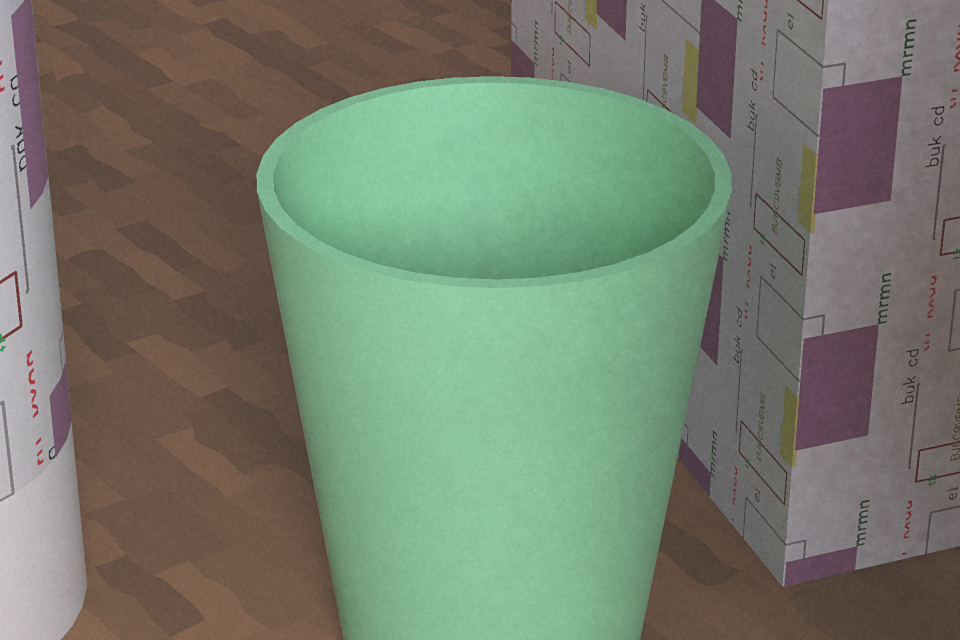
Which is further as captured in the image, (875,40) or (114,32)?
(114,32)

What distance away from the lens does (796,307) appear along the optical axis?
0.467m

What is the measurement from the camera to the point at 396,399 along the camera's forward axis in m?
0.419

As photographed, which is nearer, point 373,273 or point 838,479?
point 373,273

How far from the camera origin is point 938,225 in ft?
1.528

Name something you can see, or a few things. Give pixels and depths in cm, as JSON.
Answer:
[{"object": "cup", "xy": [493, 388], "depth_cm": 41.2}]

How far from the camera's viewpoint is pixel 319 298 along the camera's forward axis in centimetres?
41.7

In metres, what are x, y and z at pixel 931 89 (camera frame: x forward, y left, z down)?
(0.450, -0.084, -0.043)

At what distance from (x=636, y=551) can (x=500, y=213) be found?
75 millimetres

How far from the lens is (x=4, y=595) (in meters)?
0.462

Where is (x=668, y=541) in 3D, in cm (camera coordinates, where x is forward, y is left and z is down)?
(51.1, -4.0, 4.7)

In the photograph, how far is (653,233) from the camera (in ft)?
1.525

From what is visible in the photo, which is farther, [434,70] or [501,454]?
[434,70]

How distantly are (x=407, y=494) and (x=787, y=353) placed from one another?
8.8 cm

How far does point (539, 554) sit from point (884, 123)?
10.2cm

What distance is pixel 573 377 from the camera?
0.414 meters

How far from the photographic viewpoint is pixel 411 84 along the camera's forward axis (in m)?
0.470

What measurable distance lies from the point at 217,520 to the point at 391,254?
0.079 m
